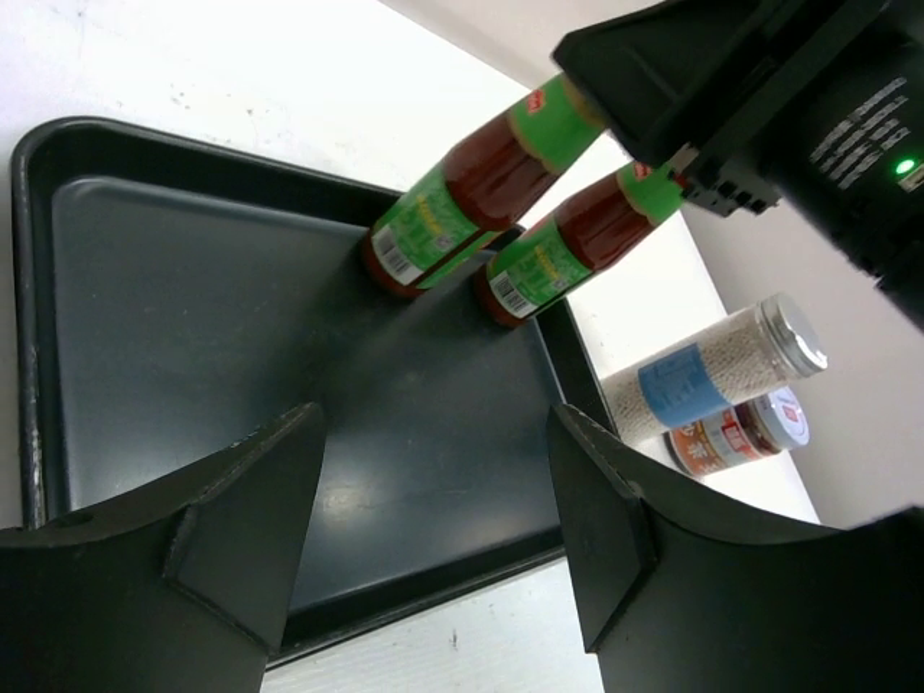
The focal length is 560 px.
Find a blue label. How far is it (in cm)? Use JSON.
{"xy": [682, 396], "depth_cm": 39.6}
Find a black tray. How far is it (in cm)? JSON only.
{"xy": [197, 299], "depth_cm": 26.7}
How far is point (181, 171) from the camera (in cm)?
27.9
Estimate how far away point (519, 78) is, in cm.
66.6
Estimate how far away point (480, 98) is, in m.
0.548
